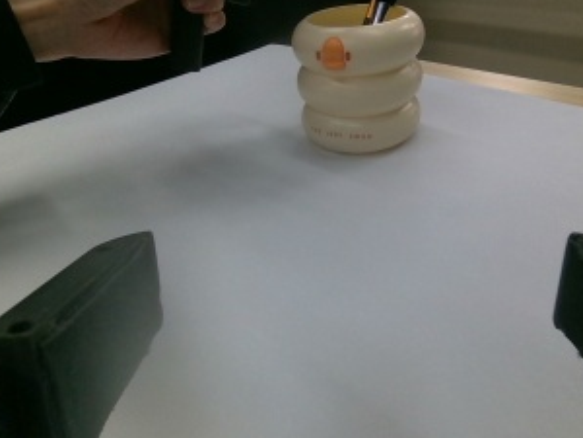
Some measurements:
What distance separates the point at x=496, y=207 from the camera?
Answer:
26.3 cm
What distance separates the point at x=574, y=261 from the camera?
Answer:
8.1 cm
What distance separates the point at x=486, y=73 from the camera?
Answer:
50.9 cm
What distance separates the point at x=133, y=211 from the camera?
Answer:
32.2 cm
What distance separates the point at x=206, y=143 from the camera?
Answer:
40.3 cm
